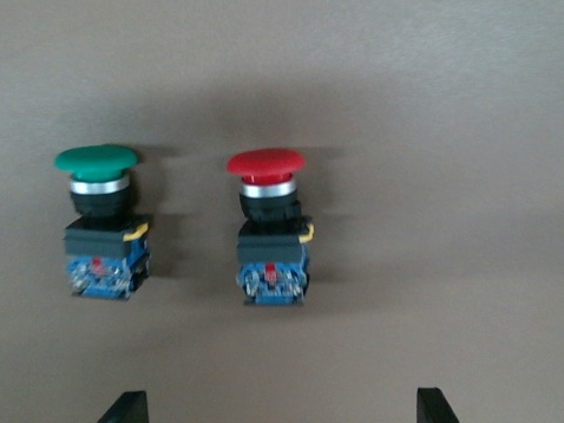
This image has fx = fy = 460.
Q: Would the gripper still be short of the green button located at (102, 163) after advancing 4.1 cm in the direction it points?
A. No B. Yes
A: B.
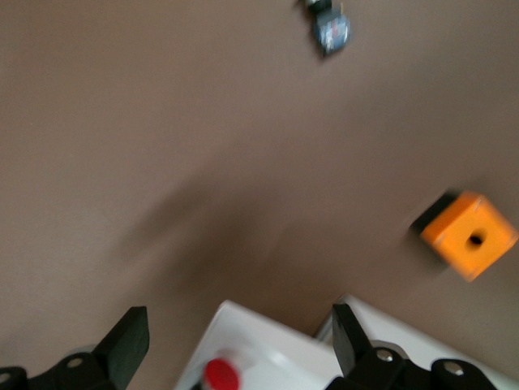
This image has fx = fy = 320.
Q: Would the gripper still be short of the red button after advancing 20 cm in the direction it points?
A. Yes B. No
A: B.
